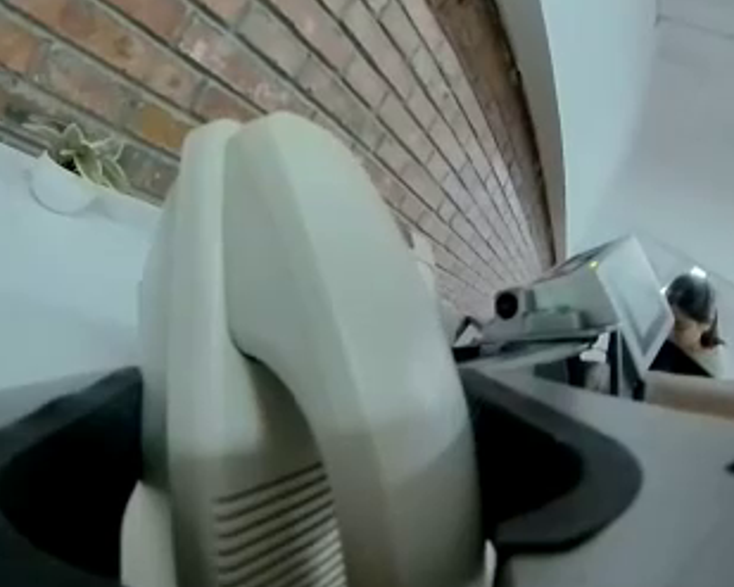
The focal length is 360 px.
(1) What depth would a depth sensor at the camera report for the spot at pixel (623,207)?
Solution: Measured from the camera, the spot at pixel (623,207) is 2384 millimeters away.
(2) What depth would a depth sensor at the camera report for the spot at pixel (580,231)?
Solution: Measured from the camera, the spot at pixel (580,231) is 2268 millimeters away.
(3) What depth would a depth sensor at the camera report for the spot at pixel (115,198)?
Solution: Measured from the camera, the spot at pixel (115,198) is 331 millimeters away.
